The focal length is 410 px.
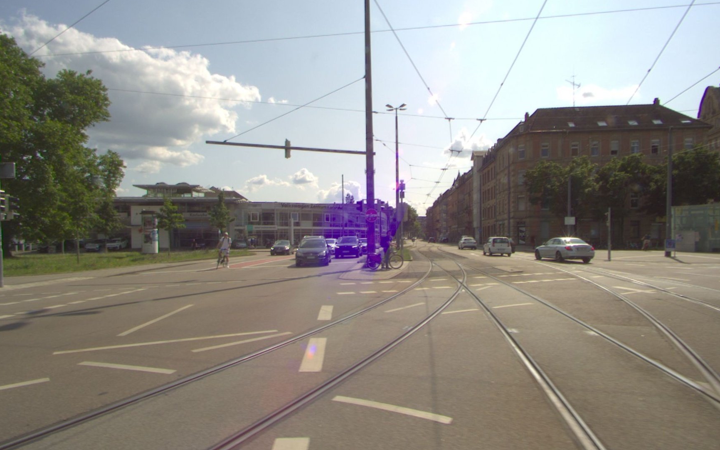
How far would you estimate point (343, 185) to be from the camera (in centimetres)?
7417

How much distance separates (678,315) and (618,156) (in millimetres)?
58345

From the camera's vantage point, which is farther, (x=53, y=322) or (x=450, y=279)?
(x=450, y=279)

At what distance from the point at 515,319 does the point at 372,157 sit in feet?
43.0

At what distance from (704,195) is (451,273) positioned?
50672 millimetres

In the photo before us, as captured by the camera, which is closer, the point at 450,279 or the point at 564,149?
the point at 450,279

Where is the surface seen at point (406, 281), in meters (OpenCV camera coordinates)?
(1.56, 1.85, 13.82)

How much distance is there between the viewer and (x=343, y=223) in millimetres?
73725

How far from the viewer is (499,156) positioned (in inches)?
2710

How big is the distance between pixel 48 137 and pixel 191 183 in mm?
35449

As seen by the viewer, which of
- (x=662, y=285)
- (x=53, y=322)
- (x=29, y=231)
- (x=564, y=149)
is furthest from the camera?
(x=564, y=149)

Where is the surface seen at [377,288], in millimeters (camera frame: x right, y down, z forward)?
(500, 1797, 11846)

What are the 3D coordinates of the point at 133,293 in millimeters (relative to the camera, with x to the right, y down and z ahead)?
(-6405, 1864, 11320)

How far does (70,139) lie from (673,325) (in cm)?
3973

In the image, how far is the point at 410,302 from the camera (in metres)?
9.42

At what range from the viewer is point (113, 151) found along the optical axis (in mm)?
41108

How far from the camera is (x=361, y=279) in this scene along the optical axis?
14.0m

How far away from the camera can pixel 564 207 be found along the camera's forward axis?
51.0 metres

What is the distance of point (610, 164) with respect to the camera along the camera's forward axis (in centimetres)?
4763

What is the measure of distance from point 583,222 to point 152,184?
219ft

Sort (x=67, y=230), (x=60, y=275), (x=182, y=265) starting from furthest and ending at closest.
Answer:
(x=67, y=230) > (x=182, y=265) > (x=60, y=275)

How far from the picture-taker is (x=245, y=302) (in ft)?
29.9

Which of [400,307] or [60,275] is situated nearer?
[400,307]
